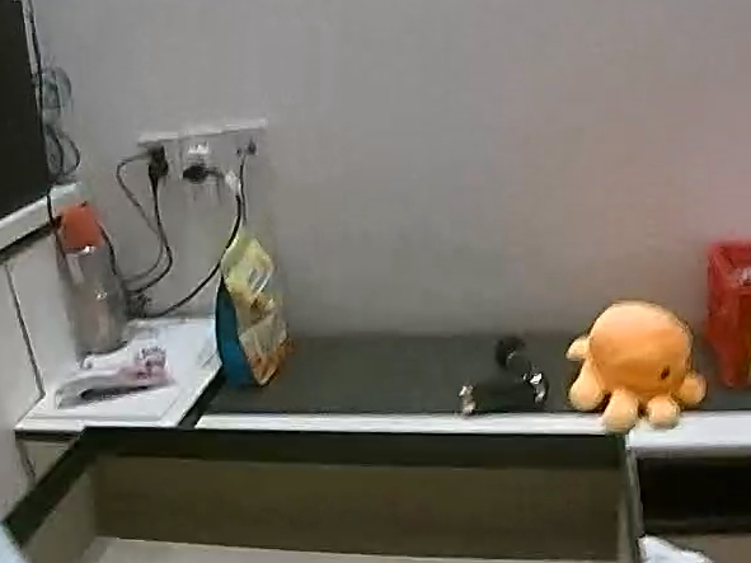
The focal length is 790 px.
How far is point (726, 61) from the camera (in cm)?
110.5
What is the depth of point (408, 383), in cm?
119.5
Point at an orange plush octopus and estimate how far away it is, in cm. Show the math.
Position in the image: (635, 348)
Opposite edges: (626, 301), (640, 415)
Apparent span = √((640 − 626)² + (415 − 301)²) = 115 px
Physical span ≈ 15.7 cm
Depth = focal length × physical span ÷ apparent span = 790 × 15.7 ÷ 115 = 107.9 cm
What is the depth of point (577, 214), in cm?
124.7
